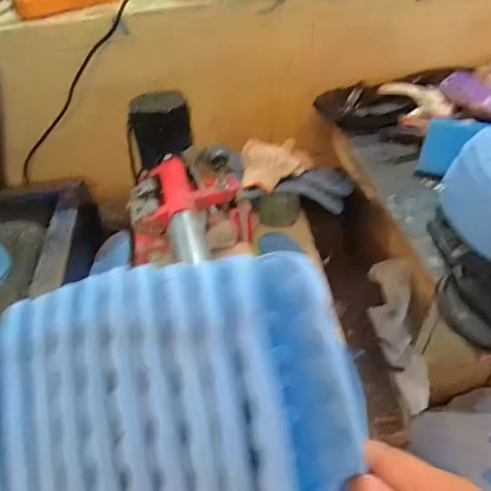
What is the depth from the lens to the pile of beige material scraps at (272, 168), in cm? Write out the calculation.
Opposite edges: (242, 165), (313, 165)
Real span across the view ≈ 13.0 cm
Span in pixels = 313 − 242 = 71 px
Focal length ≈ 400 px
Distance = focal length × real span / span in pixels = 400 × 13.0 / 71 = 73.2 cm
